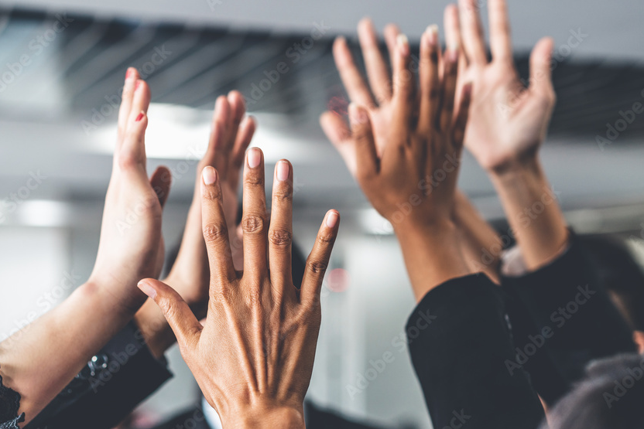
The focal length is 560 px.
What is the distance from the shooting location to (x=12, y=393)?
0.64 m

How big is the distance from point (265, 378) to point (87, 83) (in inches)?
119

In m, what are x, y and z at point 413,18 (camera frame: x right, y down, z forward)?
(0.39, -0.83, 2.36)

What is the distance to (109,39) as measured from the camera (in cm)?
262

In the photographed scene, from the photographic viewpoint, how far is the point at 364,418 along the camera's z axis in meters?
6.87

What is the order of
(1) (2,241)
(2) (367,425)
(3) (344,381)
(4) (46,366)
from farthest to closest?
(3) (344,381)
(1) (2,241)
(2) (367,425)
(4) (46,366)

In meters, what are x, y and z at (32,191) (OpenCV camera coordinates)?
(-2.33, -0.19, 4.52)

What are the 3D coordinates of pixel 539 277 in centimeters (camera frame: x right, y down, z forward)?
(44, 13, 112)

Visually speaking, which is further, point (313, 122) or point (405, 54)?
point (313, 122)

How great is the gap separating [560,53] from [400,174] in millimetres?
2428

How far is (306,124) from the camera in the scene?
4.12m

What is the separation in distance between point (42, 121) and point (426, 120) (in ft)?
11.3

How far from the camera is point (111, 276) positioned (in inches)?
29.6

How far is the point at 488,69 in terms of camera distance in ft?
3.75

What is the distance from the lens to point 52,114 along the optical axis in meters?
3.63

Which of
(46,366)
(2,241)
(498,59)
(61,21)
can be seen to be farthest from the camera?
(2,241)

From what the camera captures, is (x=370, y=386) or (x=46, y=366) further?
(x=370, y=386)

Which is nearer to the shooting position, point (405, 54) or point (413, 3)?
point (405, 54)

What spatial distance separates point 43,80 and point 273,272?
2.98 metres

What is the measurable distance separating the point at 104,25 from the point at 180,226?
12.0ft

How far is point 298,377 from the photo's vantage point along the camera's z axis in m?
0.60

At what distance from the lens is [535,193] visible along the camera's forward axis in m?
1.10

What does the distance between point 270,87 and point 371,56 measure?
7.91ft
